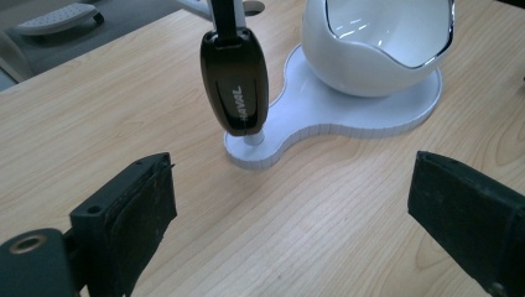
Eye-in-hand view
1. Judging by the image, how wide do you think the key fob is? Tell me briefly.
Roughly 3.9 cm.
